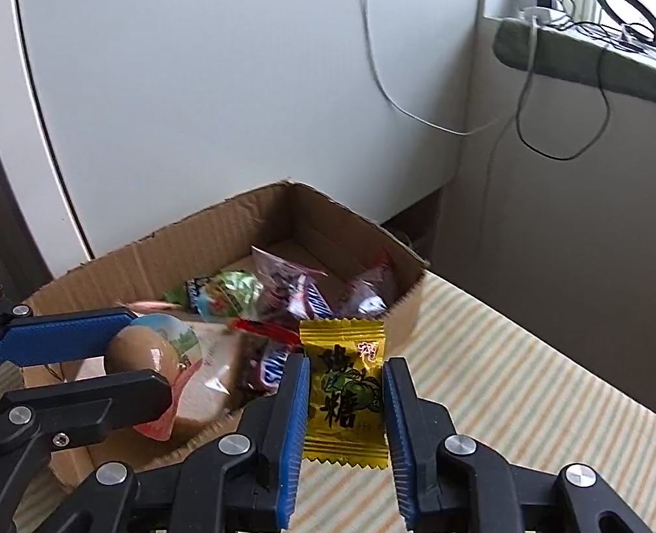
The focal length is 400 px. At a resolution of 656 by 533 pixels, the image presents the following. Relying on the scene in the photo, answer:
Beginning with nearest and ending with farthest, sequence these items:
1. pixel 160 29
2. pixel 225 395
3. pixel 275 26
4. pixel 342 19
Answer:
pixel 225 395
pixel 160 29
pixel 275 26
pixel 342 19

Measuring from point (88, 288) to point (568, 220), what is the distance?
0.659m

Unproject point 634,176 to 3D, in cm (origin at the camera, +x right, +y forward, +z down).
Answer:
(45.0, 45.6, -13.3)

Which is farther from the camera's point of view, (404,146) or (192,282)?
(404,146)

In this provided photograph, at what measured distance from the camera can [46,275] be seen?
288mm

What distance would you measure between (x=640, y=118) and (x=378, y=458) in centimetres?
58.8

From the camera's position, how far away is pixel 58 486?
0.192 metres

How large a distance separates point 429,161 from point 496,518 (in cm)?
64.0

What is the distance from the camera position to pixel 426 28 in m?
0.474

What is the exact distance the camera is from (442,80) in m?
0.555

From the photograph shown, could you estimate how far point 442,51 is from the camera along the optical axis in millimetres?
522

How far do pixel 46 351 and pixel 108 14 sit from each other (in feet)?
0.816

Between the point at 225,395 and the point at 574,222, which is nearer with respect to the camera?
the point at 225,395

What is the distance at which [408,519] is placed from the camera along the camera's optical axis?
0.221 ft

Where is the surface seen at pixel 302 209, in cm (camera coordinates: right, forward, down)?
(-2.2, 35.4, -5.0)

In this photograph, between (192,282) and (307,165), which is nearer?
(192,282)

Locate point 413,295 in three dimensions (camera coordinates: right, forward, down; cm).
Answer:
(5.2, 24.4, 1.8)

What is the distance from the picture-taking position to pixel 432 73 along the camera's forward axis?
1.732 feet

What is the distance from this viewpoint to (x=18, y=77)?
0.193 m

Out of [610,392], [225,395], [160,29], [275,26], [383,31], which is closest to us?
[225,395]

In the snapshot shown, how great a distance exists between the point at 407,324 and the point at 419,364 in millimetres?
32

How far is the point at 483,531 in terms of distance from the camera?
52 millimetres

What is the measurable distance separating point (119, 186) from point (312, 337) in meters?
0.266
